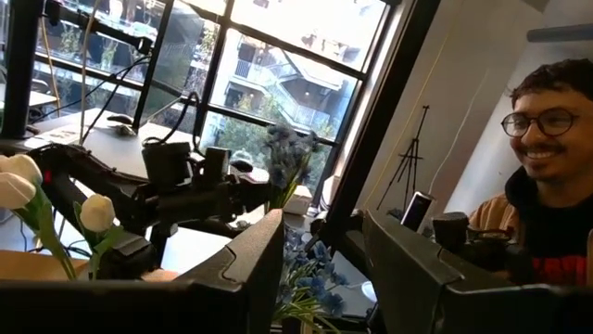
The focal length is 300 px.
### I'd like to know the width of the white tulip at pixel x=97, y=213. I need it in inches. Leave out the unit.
1.4

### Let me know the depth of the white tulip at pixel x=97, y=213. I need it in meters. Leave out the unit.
0.329

